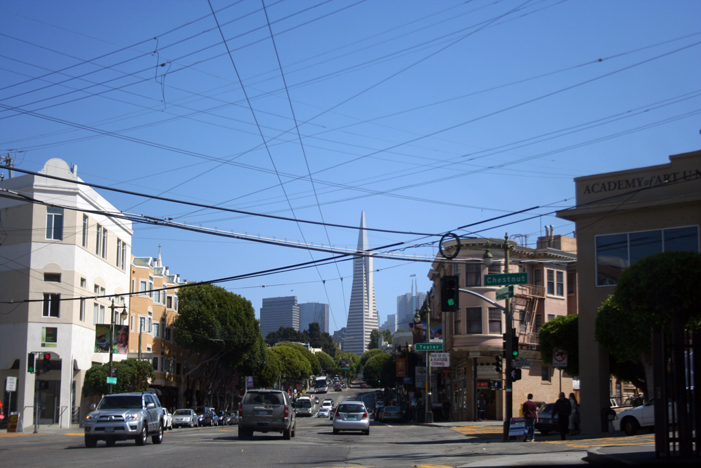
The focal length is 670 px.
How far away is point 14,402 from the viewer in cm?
4166

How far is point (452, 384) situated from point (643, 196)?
3351 cm

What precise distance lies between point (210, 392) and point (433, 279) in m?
27.5

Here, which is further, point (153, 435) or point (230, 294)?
point (230, 294)

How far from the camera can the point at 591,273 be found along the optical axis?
28281 mm

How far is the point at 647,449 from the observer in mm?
15680

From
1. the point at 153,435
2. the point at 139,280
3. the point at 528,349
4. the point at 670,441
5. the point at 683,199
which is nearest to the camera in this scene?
the point at 670,441

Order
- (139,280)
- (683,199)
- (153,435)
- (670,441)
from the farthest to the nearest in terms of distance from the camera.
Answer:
1. (139,280)
2. (683,199)
3. (153,435)
4. (670,441)

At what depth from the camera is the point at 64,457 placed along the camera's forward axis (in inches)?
624

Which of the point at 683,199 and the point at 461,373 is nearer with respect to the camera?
the point at 683,199

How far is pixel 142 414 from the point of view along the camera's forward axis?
66.3 ft

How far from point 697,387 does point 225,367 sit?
61.1 meters

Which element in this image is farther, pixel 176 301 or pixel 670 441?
pixel 176 301

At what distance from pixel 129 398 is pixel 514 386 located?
33151 mm

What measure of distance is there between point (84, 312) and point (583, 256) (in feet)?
111

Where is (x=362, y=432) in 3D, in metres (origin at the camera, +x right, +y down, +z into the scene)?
(0.53, 8.70, 29.16)

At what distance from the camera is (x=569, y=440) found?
22625 millimetres

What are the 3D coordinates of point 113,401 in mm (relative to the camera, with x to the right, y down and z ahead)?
(-7271, 5141, 20391)

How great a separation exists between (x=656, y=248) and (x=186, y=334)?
151 ft

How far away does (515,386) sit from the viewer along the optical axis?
155 feet

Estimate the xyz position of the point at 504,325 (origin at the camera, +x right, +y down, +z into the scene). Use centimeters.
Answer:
(1123, 670, 4859)

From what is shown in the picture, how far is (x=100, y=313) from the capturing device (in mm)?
50000

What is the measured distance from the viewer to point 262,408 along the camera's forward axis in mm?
23469
